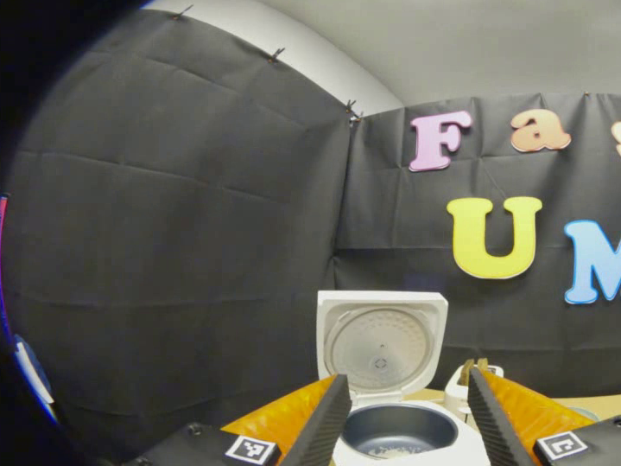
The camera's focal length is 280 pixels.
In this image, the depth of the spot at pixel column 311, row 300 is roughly 115 centimeters.
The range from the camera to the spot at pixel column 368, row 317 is 48 centimeters.
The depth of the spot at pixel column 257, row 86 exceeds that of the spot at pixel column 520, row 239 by 33 centimeters.
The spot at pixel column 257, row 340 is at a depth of 96 centimeters.
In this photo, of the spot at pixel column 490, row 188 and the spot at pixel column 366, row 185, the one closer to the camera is the spot at pixel column 490, row 188.
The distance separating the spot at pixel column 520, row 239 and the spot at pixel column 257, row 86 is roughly 127 centimeters.
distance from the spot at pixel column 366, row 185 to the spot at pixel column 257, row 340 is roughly 91 centimeters
